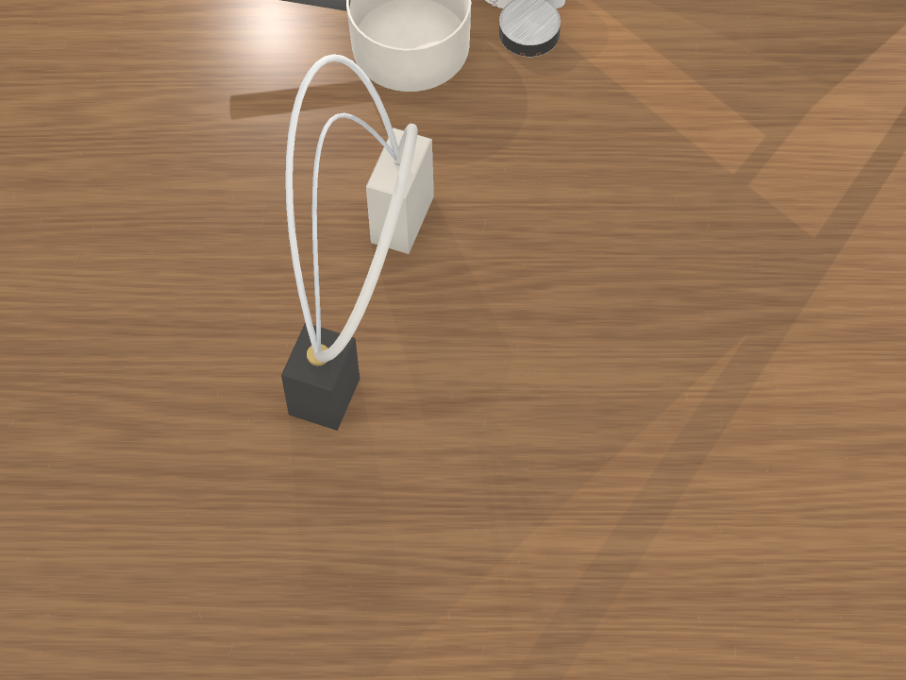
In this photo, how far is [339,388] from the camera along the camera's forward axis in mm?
2310

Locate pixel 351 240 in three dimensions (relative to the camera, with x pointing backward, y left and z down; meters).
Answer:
(-2.508, 0.134, -0.131)

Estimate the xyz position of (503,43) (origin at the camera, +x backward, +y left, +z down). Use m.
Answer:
(-2.656, -0.071, -0.413)

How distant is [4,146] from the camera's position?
2587mm

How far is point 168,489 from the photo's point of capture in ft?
7.659

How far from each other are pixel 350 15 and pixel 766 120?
0.584 m

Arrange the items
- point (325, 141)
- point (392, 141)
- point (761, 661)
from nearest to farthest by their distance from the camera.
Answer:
point (761, 661) → point (392, 141) → point (325, 141)

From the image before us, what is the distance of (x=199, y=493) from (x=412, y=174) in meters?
0.479

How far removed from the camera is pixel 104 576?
2.279m

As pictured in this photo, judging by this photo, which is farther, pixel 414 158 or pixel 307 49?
pixel 307 49

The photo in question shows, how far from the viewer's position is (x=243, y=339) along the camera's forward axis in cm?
243.7

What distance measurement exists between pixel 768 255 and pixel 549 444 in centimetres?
40.1

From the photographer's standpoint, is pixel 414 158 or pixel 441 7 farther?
pixel 441 7

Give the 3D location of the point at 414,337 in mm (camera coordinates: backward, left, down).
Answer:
(-2435, 49, -3)

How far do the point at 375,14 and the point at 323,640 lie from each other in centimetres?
93.0

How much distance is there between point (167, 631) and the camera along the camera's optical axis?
7.365ft

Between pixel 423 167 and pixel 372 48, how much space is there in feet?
0.766

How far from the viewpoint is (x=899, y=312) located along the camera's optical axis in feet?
8.028

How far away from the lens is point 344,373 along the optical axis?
91.15 inches

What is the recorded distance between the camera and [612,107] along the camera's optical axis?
260.9 cm

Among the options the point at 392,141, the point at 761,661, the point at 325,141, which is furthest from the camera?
the point at 325,141

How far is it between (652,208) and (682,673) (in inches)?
25.41
